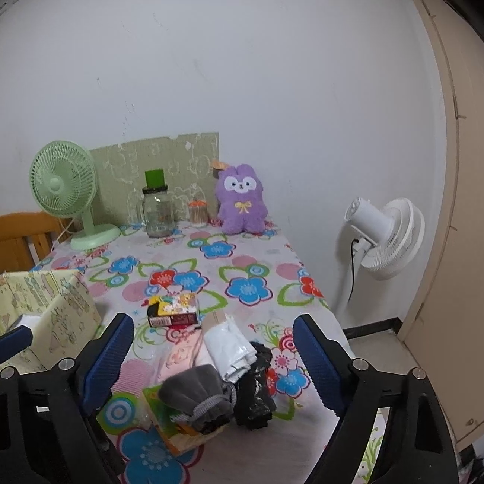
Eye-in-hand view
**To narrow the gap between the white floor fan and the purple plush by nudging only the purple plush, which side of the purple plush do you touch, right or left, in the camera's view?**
Left

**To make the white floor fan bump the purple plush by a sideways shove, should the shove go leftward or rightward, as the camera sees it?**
Leftward

